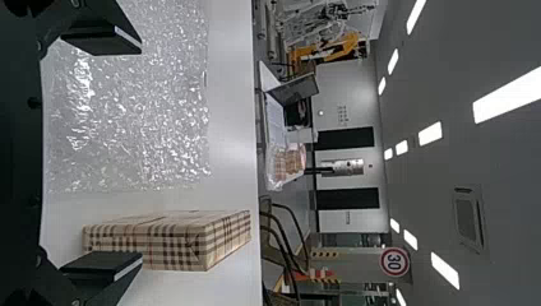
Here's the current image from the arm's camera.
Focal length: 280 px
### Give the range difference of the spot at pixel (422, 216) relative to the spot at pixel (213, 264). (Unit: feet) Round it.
approximately 19 ft

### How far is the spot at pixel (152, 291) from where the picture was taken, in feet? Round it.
approximately 1 ft

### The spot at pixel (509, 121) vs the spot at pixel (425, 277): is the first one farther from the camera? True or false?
false

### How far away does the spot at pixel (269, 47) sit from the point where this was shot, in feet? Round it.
approximately 15 ft

